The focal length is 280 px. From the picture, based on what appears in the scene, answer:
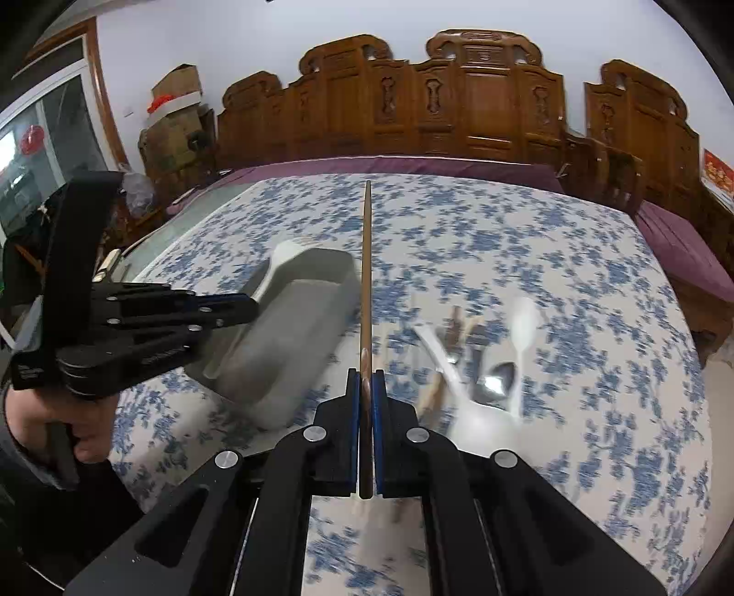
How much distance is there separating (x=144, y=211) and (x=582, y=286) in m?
2.17

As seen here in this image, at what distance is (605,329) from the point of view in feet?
0.81

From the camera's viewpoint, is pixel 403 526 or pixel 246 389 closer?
pixel 403 526

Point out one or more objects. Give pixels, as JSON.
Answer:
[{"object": "window", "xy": [37, 151]}]

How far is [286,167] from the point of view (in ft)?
4.36

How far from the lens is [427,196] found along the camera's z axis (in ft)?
1.75

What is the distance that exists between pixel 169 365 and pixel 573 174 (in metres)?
1.09

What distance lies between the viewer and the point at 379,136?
3.873 feet

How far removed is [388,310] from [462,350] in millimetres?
97

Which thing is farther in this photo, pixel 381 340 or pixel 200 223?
pixel 200 223

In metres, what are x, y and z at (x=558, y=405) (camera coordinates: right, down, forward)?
(0.177, 0.088, 0.205)

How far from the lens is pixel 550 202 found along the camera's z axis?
471mm

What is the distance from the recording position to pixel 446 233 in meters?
0.42

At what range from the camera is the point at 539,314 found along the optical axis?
0.28 m

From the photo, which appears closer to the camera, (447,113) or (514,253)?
(514,253)

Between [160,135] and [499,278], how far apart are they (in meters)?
2.21

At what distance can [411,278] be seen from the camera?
14.07 inches

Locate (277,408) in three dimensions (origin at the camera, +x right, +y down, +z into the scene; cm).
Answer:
(-7.4, 8.3, 22.0)
